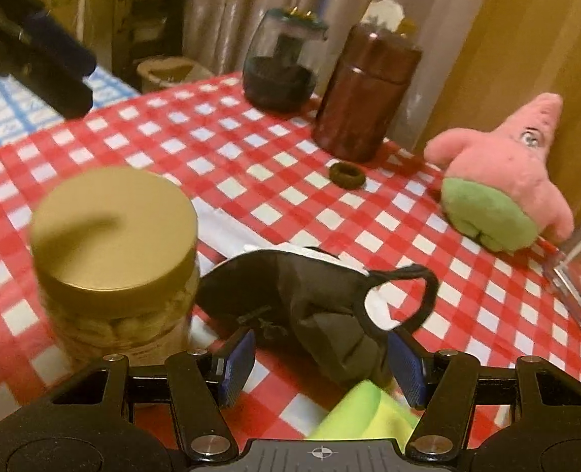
In terms of distance from the camera, does the black mask seen at (301,295) exceed the gold-lidded jar seen at (113,259)? (Y/N)
=> Y
Am I right that the spot at (437,220) is closer to the camera than the spot at (73,274), or not? (Y/N)
=> N
Straight-line distance, the black mask seen at (301,295) to the spot at (146,23)? I need it in centimetres.
=> 226
the camera and the spot at (45,84) less than 5 cm apart? (Y/N)
=> N
Estimate how far the spot at (511,74) lies from the gold-lidded jar seen at (113,259) in the physical scene. I need it in centimetres.
=> 57
Please determine how far apart the spot at (73,274) and the spot at (320,269) are. I need it in centimetres.
=> 12
So how far away from us is the spot at (146,23) in this picture? I need it in centimetres.
=> 185
